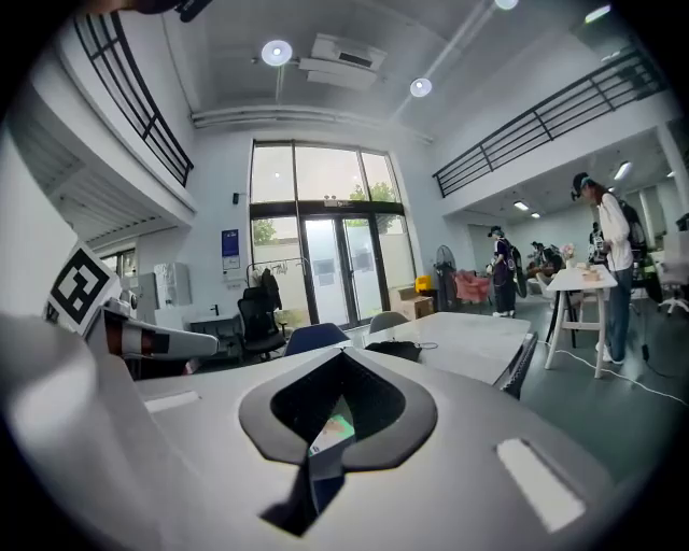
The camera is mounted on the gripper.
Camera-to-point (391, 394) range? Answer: The scene depth at point (391, 394) is 0.2 feet.
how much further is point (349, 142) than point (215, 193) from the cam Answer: How much farther point (349, 142) is than point (215, 193) from the camera: 3.3 feet.
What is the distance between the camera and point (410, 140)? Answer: The image puts point (410, 140) at a depth of 11.4 feet.
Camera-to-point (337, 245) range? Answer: In this image, the depth of point (337, 245) is roughly 10.3 feet.
